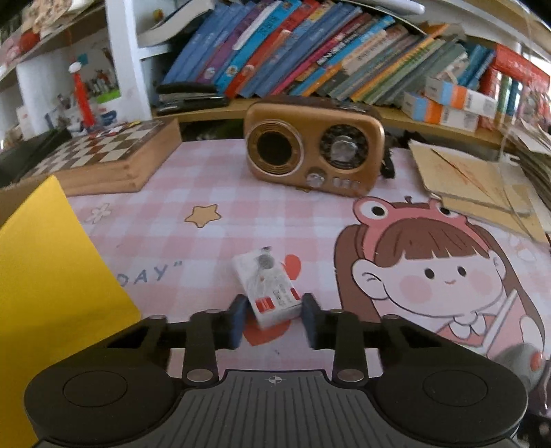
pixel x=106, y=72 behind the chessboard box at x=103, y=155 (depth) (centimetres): 18.2
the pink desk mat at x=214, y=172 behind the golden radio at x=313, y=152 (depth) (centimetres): 6.8
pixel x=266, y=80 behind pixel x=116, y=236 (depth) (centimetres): 15.7
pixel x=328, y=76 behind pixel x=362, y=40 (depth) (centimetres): 6.1
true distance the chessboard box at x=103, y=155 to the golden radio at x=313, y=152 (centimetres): 25.8
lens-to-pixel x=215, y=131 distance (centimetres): 40.0
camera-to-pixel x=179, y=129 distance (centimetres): 35.7
